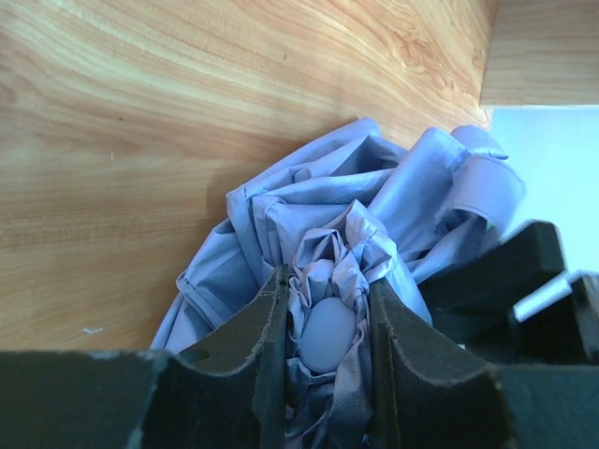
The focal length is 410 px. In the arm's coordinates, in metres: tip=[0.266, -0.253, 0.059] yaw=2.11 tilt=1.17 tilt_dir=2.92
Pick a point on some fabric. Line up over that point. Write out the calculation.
Fabric: pixel (363, 212)
Going straight down, the gripper lands at: (254, 262)
Gap right in the image ≈ 0.018 m
Gap up in the image ≈ 0.022 m
Image right, in the arm's axes = (cos(yaw), sin(yaw)) = (cos(2.11), sin(2.11)) = (-0.513, 0.858)
Image up, in the arm's axes = (-sin(yaw), cos(yaw)) = (-0.858, -0.513)
Move = gap right · image right + gap up · image up = 0.018 · (-0.513, 0.858) + 0.022 · (-0.858, -0.513) = (-0.028, 0.004) m
Goal = tip + move = (0.266, -0.253) + (-0.028, 0.004) = (0.238, -0.249) m
Distance to move = √((-0.028)² + 0.004²) = 0.028 m
Lined up to begin with (within 0.02 m)? 0.028 ≥ 0.02, so no
